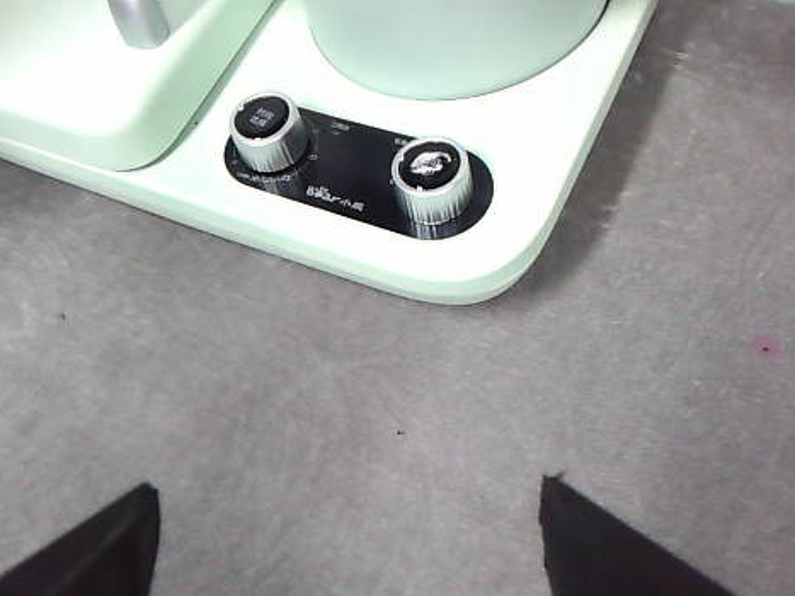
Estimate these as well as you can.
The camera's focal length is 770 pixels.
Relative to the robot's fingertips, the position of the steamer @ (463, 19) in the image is higher.
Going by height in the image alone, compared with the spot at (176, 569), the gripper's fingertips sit higher.
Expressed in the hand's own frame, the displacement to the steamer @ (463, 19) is 4.9 centimeters right, 7.4 centimeters up and 24.5 centimeters forward.
